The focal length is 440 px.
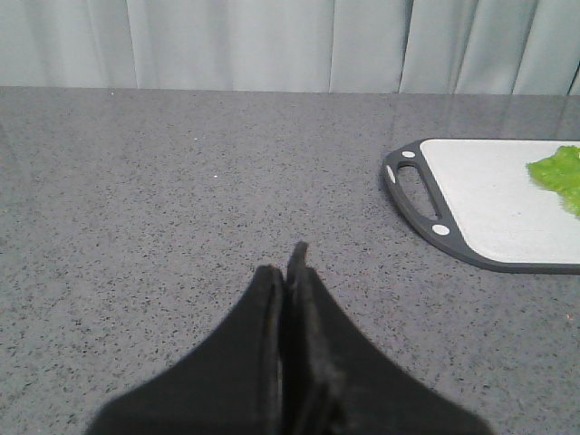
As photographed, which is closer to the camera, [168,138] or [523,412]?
[523,412]

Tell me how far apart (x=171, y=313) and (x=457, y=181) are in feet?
1.079

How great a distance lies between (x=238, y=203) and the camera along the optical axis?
460 mm

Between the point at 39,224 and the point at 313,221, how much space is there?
0.856 feet

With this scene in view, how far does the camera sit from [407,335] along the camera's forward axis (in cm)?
32.2

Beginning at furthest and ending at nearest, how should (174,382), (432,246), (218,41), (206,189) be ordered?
(218,41), (206,189), (432,246), (174,382)

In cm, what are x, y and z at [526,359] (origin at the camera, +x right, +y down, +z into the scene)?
(16.1, 11.1, 30.6)

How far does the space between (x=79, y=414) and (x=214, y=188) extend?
0.259 meters

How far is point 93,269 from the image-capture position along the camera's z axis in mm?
375

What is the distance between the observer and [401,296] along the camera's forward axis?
0.353 m

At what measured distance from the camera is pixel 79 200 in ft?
1.506

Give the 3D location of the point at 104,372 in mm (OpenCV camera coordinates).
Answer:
(-122, 114, 294)

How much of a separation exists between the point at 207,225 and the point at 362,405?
37.8 cm

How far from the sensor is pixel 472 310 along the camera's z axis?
342mm

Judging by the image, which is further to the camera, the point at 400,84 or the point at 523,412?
the point at 400,84

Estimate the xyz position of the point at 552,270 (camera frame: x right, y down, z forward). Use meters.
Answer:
(0.219, 0.061, 0.376)

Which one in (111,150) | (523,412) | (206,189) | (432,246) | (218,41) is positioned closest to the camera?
(523,412)

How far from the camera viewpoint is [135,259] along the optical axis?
385mm

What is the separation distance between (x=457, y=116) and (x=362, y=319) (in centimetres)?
43.2

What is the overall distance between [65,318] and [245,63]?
19.70 inches

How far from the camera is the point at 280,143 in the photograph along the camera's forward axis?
22.66 inches

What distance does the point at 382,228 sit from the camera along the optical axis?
0.426m

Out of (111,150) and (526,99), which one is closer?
(111,150)
